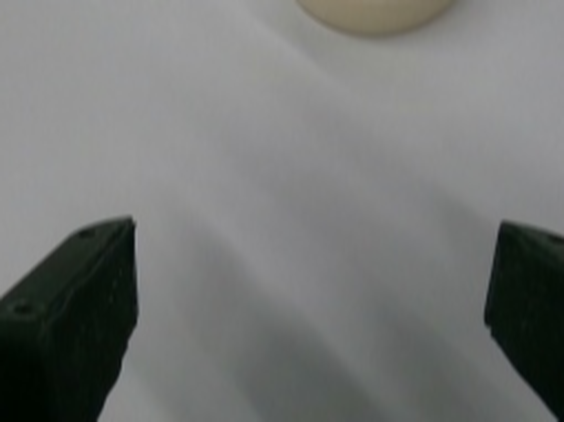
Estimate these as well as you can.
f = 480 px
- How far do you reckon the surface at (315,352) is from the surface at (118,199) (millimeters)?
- 73 mm
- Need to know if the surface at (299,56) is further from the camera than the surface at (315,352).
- yep
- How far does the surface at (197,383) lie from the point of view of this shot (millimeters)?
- 125 mm
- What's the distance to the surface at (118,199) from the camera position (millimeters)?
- 144 mm
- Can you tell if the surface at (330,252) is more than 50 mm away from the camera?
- yep
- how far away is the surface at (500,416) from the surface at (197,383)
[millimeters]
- 76 mm
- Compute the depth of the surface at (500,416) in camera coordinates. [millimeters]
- 118 mm
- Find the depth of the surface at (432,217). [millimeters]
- 137 mm
